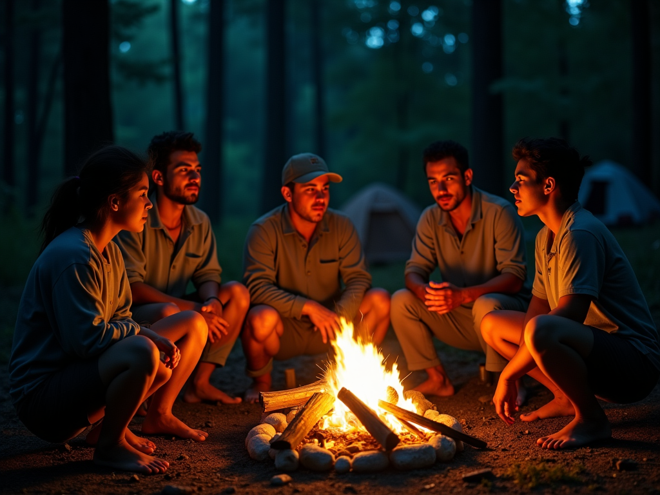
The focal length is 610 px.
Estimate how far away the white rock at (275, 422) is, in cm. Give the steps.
Opposite edges: (267, 415), (286, 427)
Real size ≈ 13.3 cm
Size in the image = sqrt((286 - 267)^2 + (427 - 415)^2) = 22 px
Depth = focal length * real size / size in the image = 610 * 13.3 / 22 = 368.8 cm
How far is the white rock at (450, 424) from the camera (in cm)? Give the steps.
Opposite edges: (438, 414), (463, 449)
Real size ≈ 24.3 cm
Size in the image = sqrt((463 - 438)^2 + (449 - 414)^2) = 43 px
Depth = focal length * real size / size in the image = 610 * 24.3 / 43 = 344.7 cm
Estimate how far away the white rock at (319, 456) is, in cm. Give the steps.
Opposite edges: (299, 458), (334, 458)
Real size ≈ 17.8 cm
Size in the image = 334 - 299 = 35 px
Depth = focal length * real size / size in the image = 610 * 17.8 / 35 = 310.2 cm
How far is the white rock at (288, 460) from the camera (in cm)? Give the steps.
Opposite edges: (274, 460), (298, 460)
Real size ≈ 12.3 cm
Size in the image = 298 - 274 = 24 px
Depth = focal length * real size / size in the image = 610 * 12.3 / 24 = 312.6 cm
